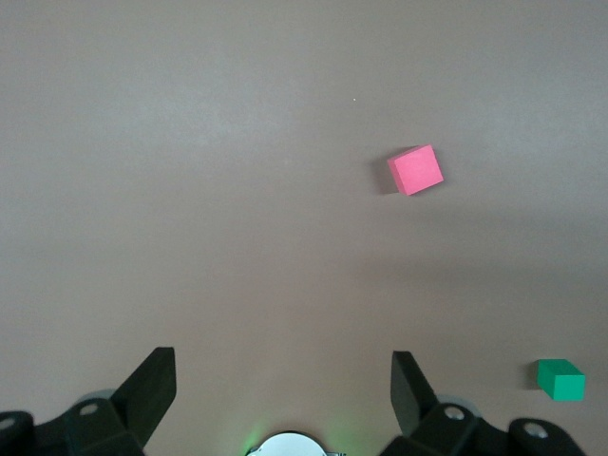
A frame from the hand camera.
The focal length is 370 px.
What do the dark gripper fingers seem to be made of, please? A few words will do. Black plastic, it seems
In this photo, does the green cube at pixel (560, 379) lie less than 300 millimetres from the point the shot was taken from? No
Find the distance between the red cube at pixel (415, 170) and the camera. Roughly is fine. Write numbers in words. Five hundred fifty-nine millimetres
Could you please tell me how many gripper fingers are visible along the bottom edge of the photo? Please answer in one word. Two
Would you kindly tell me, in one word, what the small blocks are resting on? Surface
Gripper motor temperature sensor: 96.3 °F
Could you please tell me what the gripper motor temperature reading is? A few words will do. 96.3 °F
